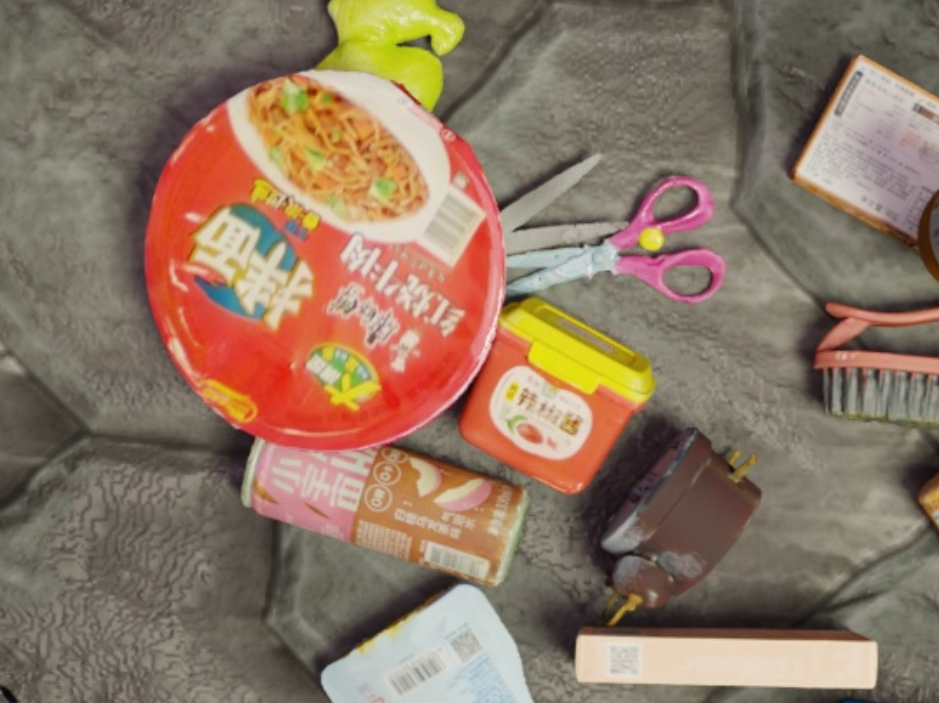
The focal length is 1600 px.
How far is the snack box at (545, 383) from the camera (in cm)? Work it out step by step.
Edge pixels: (500, 316), (650, 398)
Real size ≈ 9.2 cm
Apparent size = √((650 - 500)² + (398 - 316)²) = 171 px
Depth = focal length · real size / apparent size = 1600 · 9.2 / 171 = 86.1 cm
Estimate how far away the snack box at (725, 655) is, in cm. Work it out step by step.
Edge pixels: (573, 655), (877, 660)
Real size ≈ 16.5 cm
Apparent size = √((877 - 573)² + (660 - 655)²) = 304 px
Depth = focal length · real size / apparent size = 1600 · 16.5 / 304 = 86.8 cm
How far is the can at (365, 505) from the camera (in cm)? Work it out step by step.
Edge pixels: (247, 456), (517, 541)
Real size ≈ 15.4 cm
Apparent size = √((517 - 247)² + (541 - 456)²) = 283 px
Depth = focal length · real size / apparent size = 1600 · 15.4 / 283 = 87.1 cm
